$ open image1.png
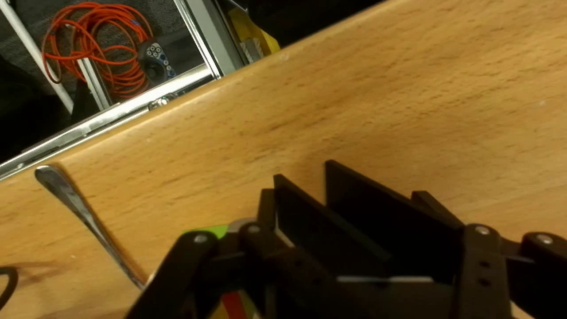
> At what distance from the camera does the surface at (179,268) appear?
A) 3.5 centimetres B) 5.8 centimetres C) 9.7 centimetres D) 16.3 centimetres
C
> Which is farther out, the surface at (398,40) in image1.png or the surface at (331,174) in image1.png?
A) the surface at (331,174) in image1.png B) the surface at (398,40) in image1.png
A
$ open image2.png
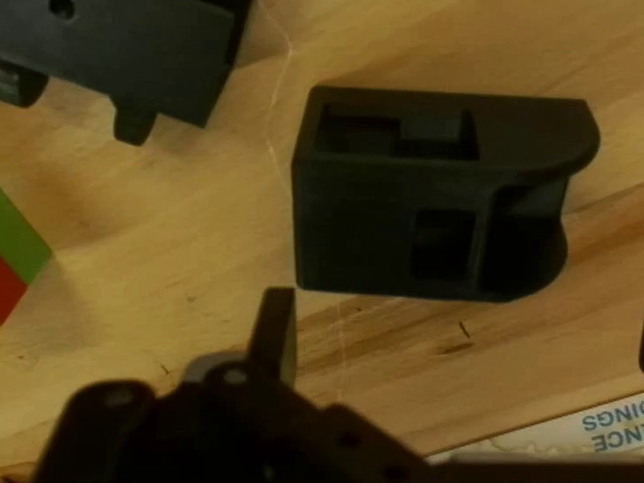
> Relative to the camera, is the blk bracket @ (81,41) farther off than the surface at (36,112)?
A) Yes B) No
B
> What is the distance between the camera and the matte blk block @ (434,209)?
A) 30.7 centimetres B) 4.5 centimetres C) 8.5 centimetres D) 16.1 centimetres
D
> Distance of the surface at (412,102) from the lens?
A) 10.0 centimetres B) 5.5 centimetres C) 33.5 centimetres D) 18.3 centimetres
D
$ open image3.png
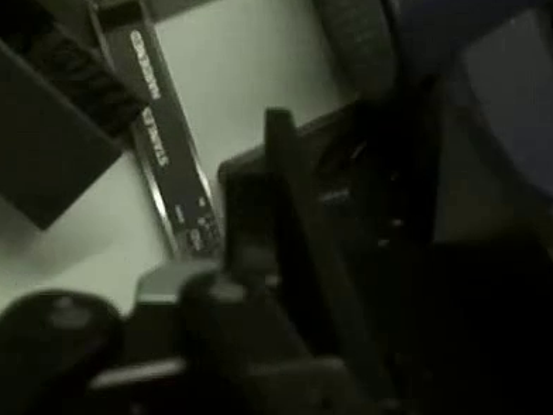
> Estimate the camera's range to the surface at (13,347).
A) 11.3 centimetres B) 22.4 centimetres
A
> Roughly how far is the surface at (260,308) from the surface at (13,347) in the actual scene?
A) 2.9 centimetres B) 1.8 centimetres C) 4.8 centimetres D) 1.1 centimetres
A
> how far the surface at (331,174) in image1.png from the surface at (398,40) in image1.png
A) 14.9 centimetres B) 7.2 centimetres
B
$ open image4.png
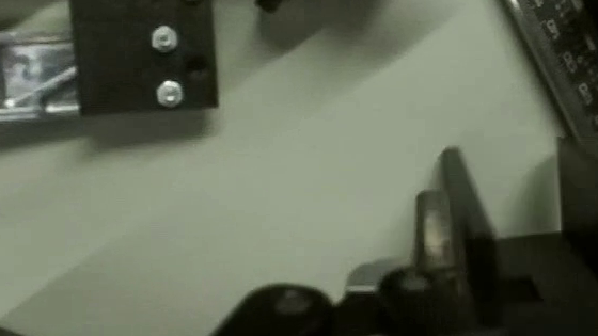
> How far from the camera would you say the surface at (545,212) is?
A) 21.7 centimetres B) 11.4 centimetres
A
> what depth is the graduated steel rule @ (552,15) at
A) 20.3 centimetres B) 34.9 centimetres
A
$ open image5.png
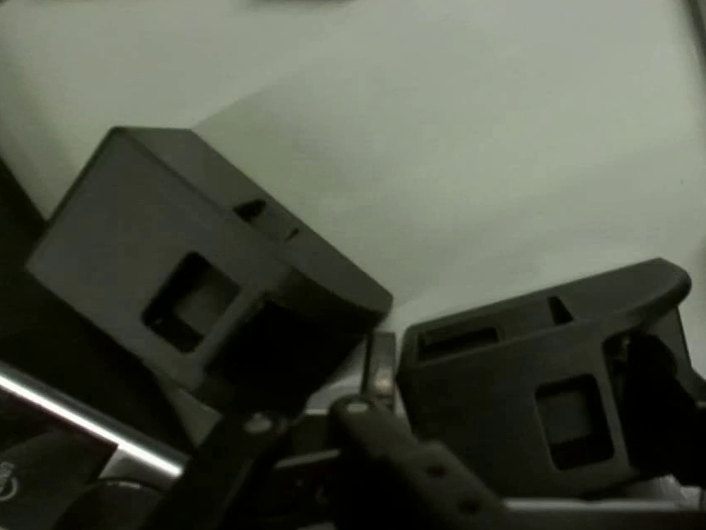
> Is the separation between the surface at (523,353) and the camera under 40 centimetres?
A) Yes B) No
A
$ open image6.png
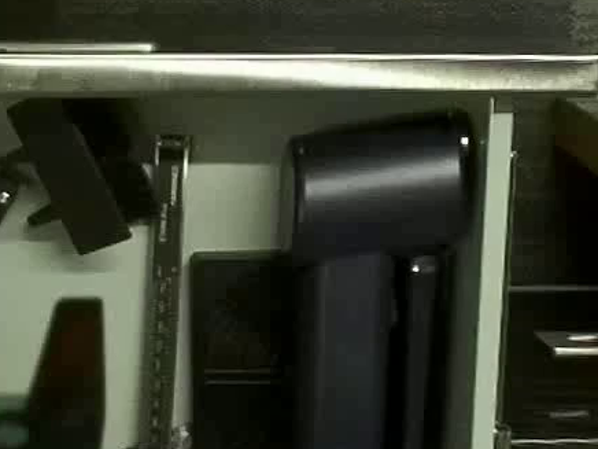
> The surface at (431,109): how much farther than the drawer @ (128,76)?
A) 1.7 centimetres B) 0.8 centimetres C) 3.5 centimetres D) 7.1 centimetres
D
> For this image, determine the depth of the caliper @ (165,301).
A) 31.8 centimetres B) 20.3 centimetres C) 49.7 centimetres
C
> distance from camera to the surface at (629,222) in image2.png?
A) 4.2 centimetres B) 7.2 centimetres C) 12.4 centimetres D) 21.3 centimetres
D
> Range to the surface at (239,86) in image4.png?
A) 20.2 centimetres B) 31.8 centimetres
A
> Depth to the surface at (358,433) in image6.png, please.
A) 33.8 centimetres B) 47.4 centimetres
B
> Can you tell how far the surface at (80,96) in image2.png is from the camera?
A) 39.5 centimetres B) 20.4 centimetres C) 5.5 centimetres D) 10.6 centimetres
B
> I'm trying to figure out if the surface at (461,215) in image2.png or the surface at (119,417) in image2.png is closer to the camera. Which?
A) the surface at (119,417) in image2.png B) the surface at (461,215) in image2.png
A
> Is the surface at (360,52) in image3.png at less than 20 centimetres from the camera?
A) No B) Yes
A
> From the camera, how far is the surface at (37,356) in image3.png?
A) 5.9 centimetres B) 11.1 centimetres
B
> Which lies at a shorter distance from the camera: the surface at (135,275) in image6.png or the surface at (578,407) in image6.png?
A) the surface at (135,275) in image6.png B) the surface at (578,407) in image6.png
A
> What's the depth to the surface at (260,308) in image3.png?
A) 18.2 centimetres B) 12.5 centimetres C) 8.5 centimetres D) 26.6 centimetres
B
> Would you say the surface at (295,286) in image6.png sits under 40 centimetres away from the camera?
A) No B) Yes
A
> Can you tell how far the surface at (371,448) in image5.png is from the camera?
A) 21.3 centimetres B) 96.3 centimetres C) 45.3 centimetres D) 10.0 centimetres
D
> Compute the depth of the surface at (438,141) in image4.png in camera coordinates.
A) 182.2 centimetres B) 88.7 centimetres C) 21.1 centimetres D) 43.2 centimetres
C
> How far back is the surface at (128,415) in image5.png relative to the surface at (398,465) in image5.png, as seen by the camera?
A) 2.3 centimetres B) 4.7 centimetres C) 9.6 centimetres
C
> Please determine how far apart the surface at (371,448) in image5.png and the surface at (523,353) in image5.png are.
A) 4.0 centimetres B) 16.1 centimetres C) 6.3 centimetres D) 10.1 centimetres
C
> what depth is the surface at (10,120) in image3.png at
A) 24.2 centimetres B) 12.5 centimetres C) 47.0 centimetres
A
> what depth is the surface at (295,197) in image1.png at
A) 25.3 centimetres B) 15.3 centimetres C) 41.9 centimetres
B
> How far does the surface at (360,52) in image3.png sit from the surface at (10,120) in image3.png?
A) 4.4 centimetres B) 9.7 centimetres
B
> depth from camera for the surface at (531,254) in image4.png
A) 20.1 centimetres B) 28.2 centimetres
A
